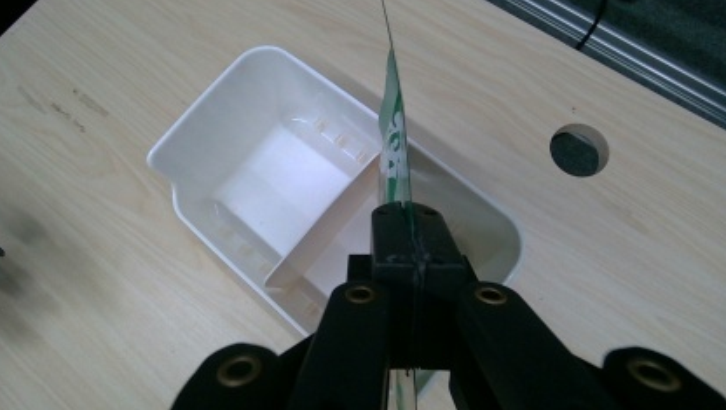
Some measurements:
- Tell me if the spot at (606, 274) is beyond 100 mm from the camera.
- Yep
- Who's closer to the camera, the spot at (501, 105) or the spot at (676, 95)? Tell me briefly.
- Looks like the spot at (501, 105).
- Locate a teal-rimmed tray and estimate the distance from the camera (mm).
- No teal-rimmed tray in view, so I can't say.
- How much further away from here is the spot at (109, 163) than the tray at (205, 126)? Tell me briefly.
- 82 mm behind.
